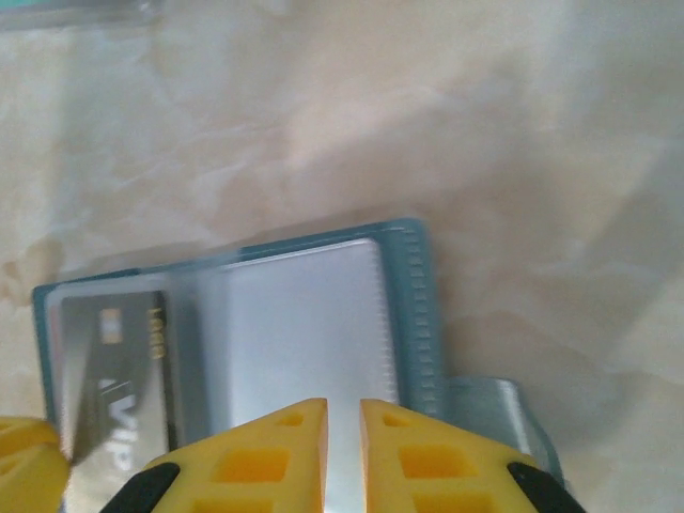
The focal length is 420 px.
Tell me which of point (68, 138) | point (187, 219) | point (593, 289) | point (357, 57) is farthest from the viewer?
point (68, 138)

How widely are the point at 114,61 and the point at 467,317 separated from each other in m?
0.160

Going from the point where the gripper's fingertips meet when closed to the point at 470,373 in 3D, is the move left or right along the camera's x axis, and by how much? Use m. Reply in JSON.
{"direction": "right", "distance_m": 0.033}

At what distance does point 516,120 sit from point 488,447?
0.262 ft

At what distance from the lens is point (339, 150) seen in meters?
0.125

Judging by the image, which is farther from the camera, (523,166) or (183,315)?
(183,315)

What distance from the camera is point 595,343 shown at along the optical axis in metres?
0.099

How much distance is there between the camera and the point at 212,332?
136 millimetres

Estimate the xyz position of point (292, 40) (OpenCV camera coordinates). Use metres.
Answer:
(-0.016, -0.070, 0.132)

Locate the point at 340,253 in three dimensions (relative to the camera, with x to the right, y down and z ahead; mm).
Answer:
(-1, -2, 116)

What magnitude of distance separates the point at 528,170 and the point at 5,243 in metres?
0.211

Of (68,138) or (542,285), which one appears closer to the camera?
(542,285)

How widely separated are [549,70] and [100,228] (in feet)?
0.526

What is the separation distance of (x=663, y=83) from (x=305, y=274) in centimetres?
9.9

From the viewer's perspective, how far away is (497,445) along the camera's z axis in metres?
0.069

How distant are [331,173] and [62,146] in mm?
123

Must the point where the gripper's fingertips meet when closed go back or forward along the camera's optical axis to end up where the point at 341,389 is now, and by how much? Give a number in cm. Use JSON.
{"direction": "forward", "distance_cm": 2.4}

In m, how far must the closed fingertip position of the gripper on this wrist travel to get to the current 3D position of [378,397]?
0.020

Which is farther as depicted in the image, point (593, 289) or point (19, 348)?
point (19, 348)

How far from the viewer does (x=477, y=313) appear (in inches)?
4.32

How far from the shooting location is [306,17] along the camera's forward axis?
0.428ft

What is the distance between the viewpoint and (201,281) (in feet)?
0.458

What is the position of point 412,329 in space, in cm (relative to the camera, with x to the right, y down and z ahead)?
(1.8, 1.8, 10.7)

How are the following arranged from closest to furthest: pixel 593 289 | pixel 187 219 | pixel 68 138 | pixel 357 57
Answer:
pixel 593 289
pixel 357 57
pixel 187 219
pixel 68 138

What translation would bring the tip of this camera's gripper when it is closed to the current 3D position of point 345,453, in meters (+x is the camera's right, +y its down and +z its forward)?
(0.000, 0.021, 0.029)

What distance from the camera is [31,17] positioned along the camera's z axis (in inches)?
6.90

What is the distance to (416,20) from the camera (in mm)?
117
